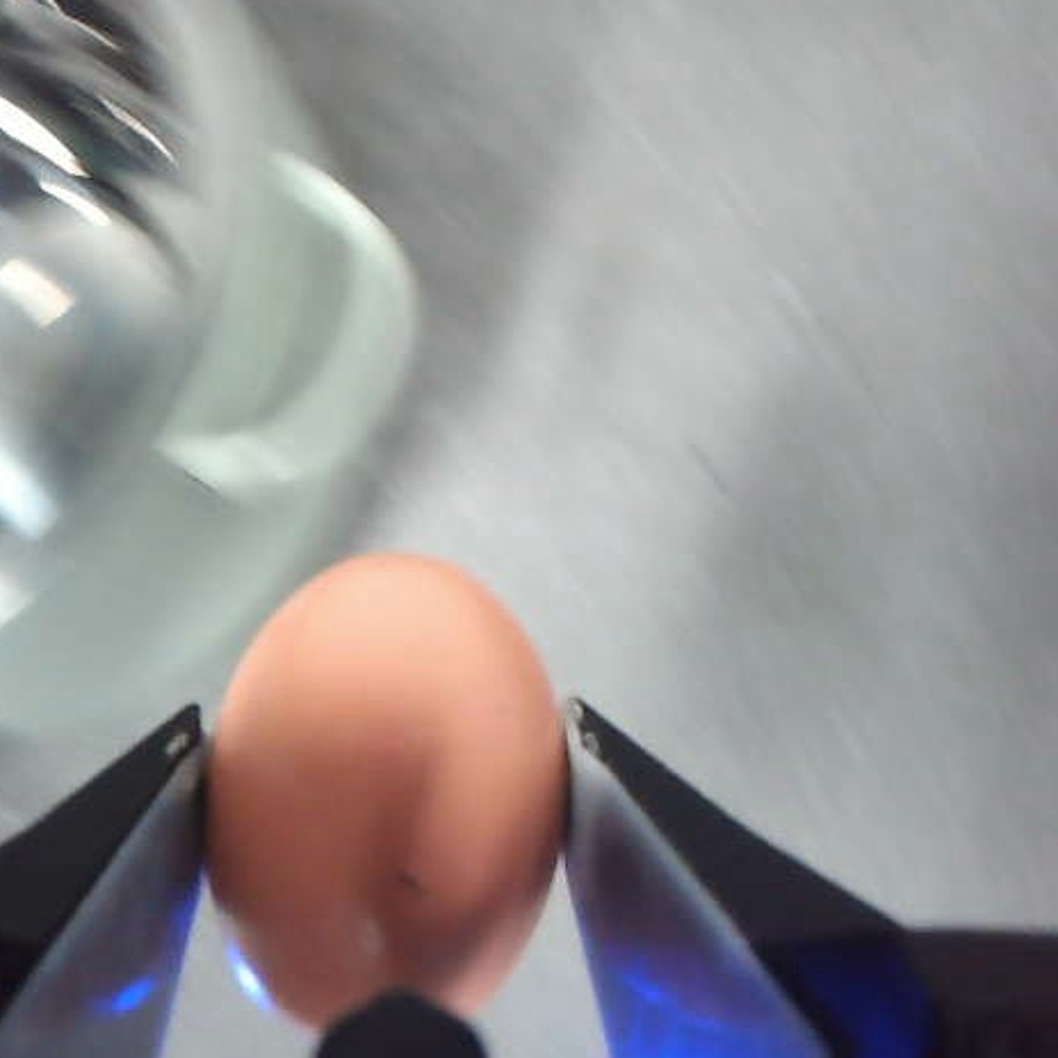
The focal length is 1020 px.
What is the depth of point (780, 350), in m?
0.321
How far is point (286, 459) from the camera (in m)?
0.221
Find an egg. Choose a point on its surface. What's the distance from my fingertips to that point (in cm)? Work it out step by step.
Where the fingertips would meet: at (384, 731), depth ≈ 13.4 cm
Egg: at (391, 774), depth ≈ 10.3 cm
Ahead = object depth - fingertip depth = 10.3 - 13.4 = -3.1 cm
Right of the fingertips ≈ 0.1 cm
Down from the fingertips ≈ -0.2 cm
Straight-line distance = √(ahead² + right² + down²) = √((-3.1)² + 0.1² + (-0.2)²) = 3.1 cm
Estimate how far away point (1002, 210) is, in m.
0.314
